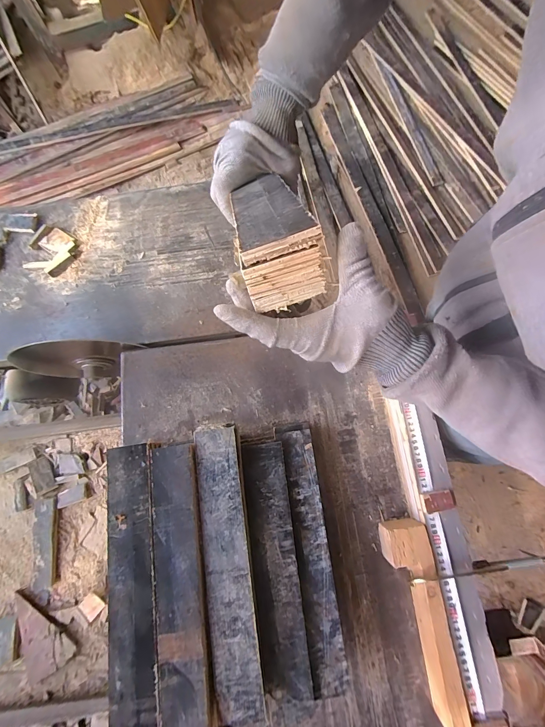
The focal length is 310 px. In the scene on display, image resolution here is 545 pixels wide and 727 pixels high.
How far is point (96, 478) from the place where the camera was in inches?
24.72

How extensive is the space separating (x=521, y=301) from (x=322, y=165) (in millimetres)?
1783

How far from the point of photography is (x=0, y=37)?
1493 mm

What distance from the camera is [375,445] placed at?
1.922 ft

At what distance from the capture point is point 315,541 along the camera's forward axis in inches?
19.72

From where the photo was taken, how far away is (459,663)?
453 millimetres

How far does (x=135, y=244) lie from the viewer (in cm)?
70.3

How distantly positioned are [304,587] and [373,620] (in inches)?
5.79

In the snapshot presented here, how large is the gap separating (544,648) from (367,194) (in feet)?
6.49

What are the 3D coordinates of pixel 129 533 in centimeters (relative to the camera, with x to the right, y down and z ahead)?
(-20.5, 24.4, 44.9)

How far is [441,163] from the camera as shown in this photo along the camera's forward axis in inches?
65.41

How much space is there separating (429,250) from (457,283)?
1232 millimetres

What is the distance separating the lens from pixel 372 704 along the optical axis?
491 mm

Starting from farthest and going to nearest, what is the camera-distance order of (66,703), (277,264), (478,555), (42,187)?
(42,187)
(478,555)
(66,703)
(277,264)

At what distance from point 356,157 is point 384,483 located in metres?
1.76

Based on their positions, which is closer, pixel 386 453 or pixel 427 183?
pixel 386 453

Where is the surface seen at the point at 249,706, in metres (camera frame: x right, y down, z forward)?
(-0.030, 0.447, 0.408)

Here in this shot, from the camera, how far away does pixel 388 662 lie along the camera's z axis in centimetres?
50.2

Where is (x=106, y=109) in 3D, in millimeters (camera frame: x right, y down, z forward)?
(-885, -1355, 1670)

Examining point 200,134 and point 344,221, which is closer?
point 344,221

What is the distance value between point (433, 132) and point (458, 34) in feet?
2.60

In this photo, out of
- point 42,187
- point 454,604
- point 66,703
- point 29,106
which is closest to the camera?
point 454,604

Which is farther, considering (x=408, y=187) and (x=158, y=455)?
(x=408, y=187)
